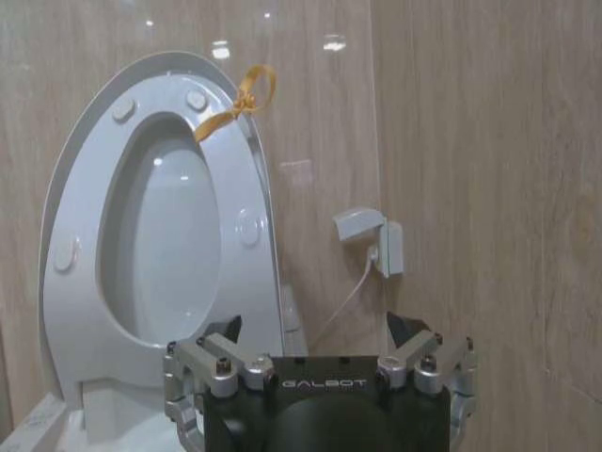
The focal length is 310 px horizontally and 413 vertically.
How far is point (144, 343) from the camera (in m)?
0.467
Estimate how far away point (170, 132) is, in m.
0.558
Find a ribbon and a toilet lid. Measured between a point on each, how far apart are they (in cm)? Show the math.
Ribbon: pixel (245, 104), depth ≈ 53.3 cm
Toilet lid: pixel (157, 250), depth ≈ 54.9 cm
Offset in the image plane ≈ 25.3 cm
Depth offset = 54.9 − 53.3 = 1.6 cm
Distance = √(offset in the image plane² + depth offset²) = √(25.3² + 1.6²) = 25.4 cm
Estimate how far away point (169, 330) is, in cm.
53.2
